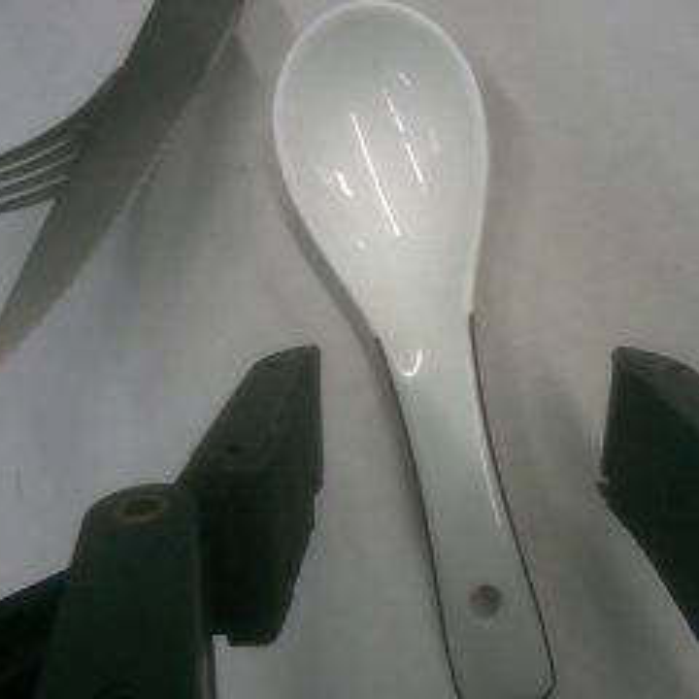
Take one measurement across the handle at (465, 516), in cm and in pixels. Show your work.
Real size: about 1.5 cm
Endpoints: (428, 525), (505, 508)
Apparent size = sqrt((505 - 428)^2 + (525 - 508)^2) = 79 px
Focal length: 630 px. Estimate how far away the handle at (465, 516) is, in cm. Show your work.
Distance from the camera = focal length * real size / apparent size = 630 * 1.5 / 79 = 12.0 cm
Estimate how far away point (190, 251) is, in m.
0.144
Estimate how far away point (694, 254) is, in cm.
13.0
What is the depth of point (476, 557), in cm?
12.1
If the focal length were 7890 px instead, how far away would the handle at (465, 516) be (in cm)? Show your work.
Distance from the camera = focal length * real size / apparent size = 7890 * 1.5 / 79 = 149.8 cm
